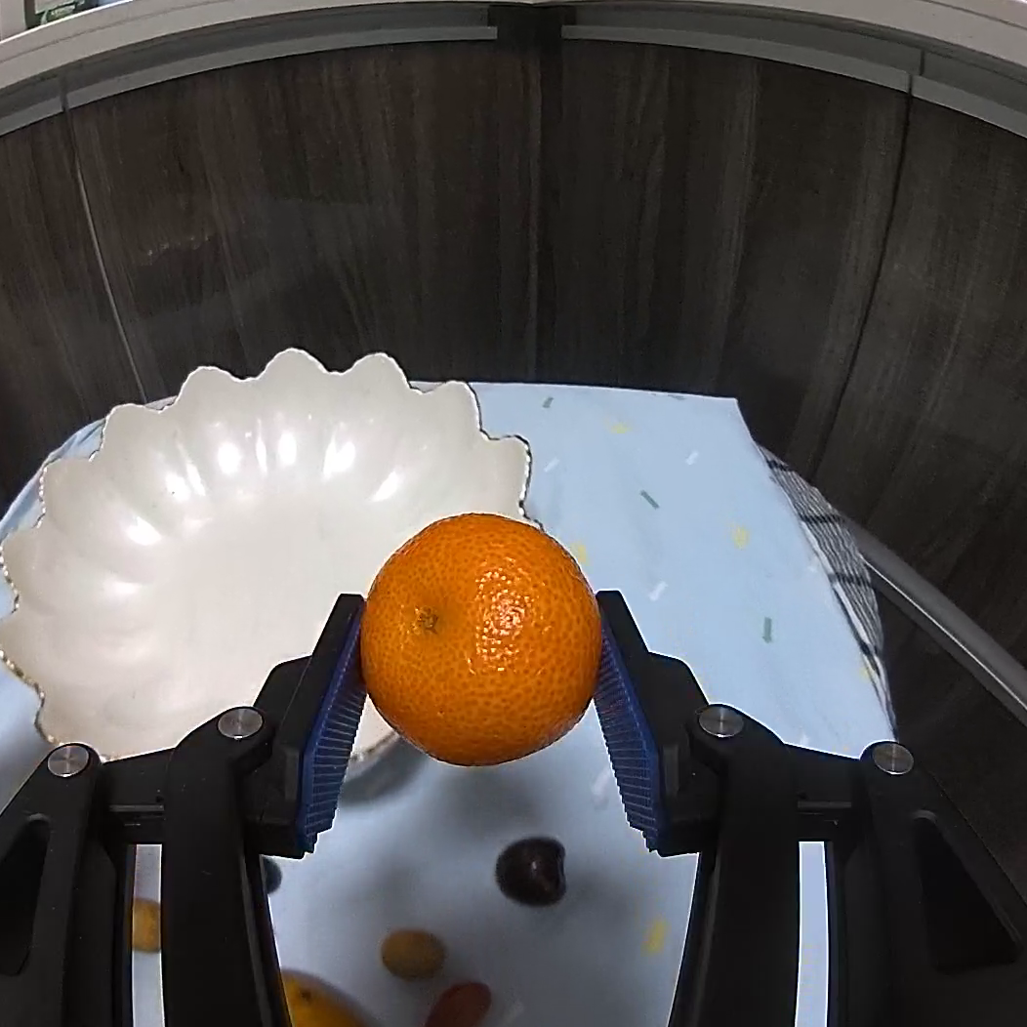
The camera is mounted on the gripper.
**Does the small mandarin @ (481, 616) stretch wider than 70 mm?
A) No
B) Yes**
A) No

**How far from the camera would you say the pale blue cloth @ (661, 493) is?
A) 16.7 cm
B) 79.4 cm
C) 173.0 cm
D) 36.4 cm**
D) 36.4 cm

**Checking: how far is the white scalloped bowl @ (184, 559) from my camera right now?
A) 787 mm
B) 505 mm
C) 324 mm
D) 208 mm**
C) 324 mm

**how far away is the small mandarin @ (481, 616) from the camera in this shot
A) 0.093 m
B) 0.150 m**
A) 0.093 m

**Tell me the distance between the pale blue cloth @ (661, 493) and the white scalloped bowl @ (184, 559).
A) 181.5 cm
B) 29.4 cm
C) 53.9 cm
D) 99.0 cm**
B) 29.4 cm

